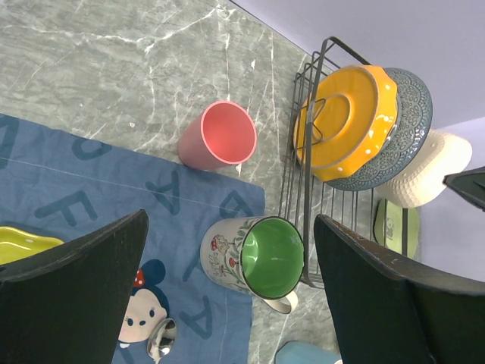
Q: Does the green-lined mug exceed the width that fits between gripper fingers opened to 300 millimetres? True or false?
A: false
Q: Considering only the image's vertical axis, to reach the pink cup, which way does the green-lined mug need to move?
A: up
